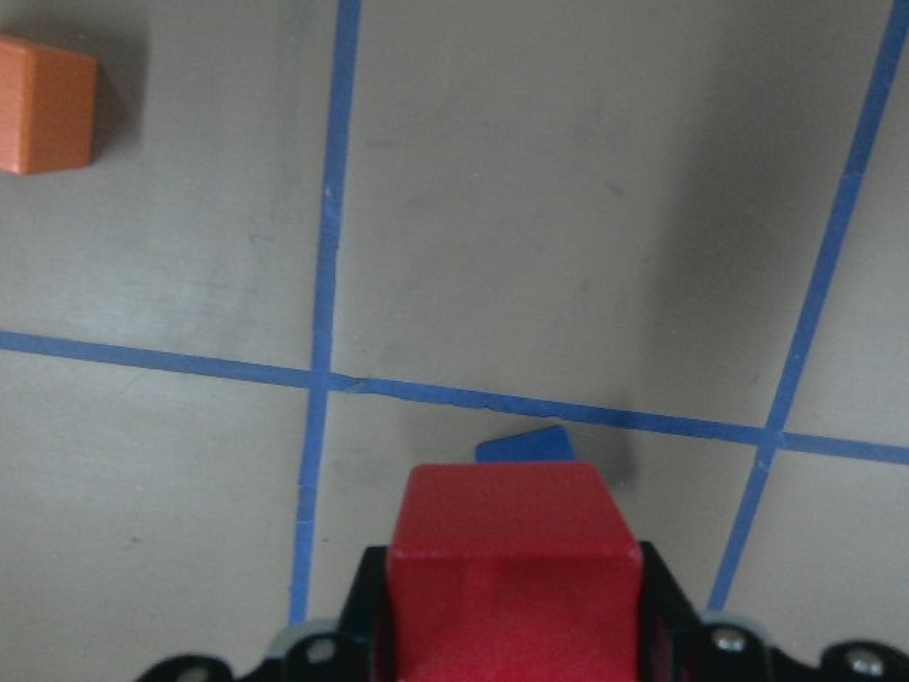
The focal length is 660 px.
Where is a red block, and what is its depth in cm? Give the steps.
Pixel: (516, 557)
Edges: (388, 572), (641, 572)
Size in pixels = 641 - 388 = 253 px
Real size ≈ 4.9 cm
Depth = focal length · real size / size in pixels = 660 · 4.9 / 253 = 12.8 cm
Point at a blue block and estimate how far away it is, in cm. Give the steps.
Pixel: (537, 446)
Edges: (477, 446), (569, 443)
Size in pixels = √((569 - 477)² + (446 - 443)²) = 92 px
Real size ≈ 4.9 cm
Depth = focal length · real size / size in pixels = 660 · 4.9 / 92 = 35.2 cm
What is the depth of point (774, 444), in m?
0.35
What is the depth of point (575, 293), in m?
0.32
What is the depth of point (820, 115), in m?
0.30
